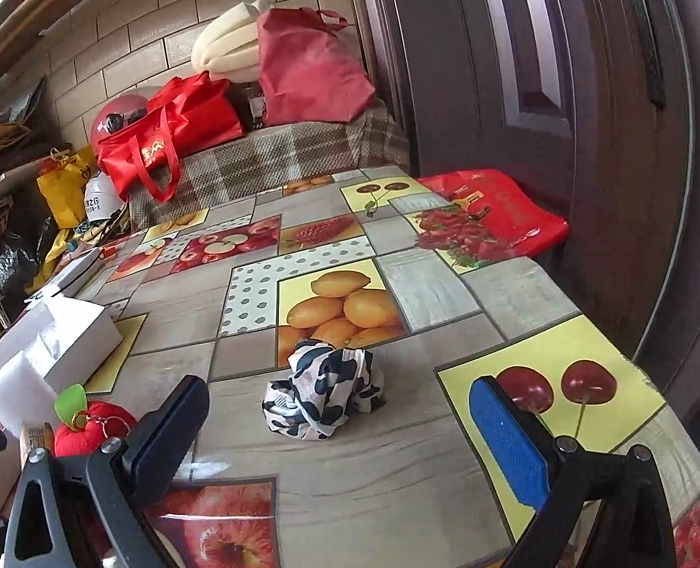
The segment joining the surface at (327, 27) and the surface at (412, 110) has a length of 399 millimetres.
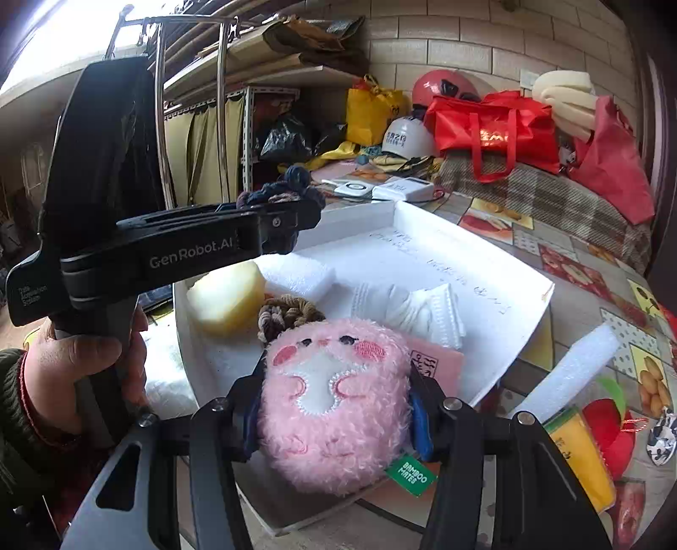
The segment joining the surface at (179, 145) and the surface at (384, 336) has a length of 1671 millimetres.
